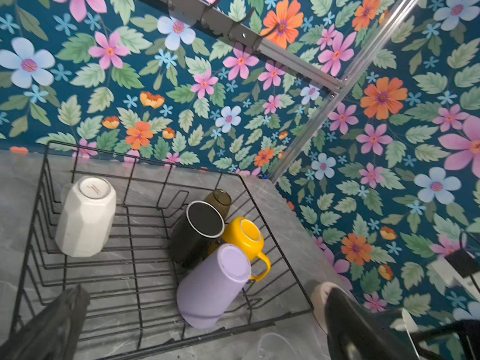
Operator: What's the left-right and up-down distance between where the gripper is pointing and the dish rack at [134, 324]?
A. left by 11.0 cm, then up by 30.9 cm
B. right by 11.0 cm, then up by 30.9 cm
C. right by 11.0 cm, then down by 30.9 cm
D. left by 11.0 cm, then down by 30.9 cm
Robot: D.
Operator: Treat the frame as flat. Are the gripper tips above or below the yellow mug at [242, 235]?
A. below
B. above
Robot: A.
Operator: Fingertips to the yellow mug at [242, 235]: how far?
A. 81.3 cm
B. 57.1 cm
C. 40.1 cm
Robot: C.
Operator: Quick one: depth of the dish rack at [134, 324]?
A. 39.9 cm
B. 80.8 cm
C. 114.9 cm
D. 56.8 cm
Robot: A.
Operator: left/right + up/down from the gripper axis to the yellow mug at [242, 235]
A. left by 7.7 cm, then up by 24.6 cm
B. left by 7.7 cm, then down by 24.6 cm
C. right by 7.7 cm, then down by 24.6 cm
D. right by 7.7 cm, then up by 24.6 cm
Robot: C.
